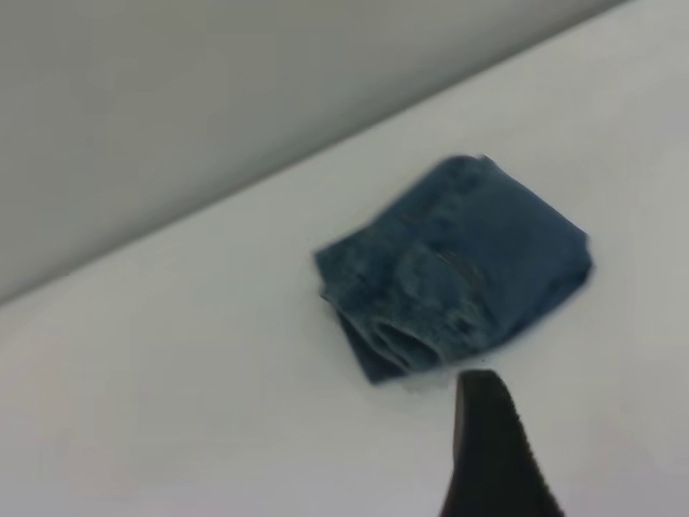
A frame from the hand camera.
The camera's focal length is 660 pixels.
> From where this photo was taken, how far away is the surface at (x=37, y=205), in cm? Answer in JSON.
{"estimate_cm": 72.9}
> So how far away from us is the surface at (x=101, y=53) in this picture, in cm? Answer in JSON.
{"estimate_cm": 64.2}
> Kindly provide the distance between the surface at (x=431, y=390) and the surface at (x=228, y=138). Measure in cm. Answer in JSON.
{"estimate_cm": 38.9}
